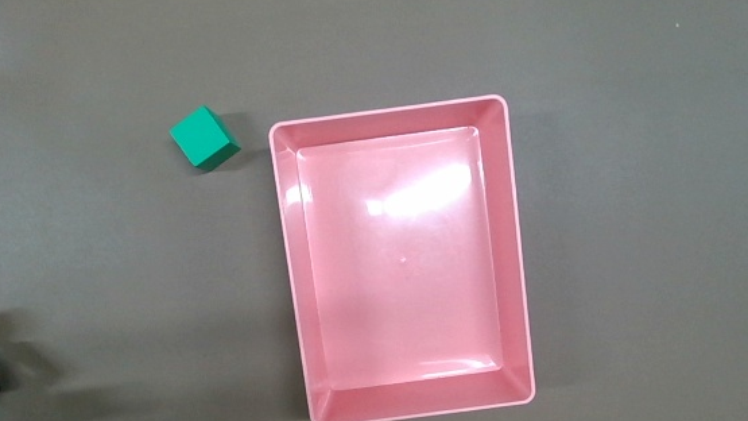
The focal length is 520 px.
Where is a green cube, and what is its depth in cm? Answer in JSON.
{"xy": [200, 135], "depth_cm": 56.6}
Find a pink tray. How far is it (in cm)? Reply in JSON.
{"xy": [398, 199], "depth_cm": 62.3}
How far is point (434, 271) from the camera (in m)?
0.63
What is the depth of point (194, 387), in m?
0.65
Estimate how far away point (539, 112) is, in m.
0.61
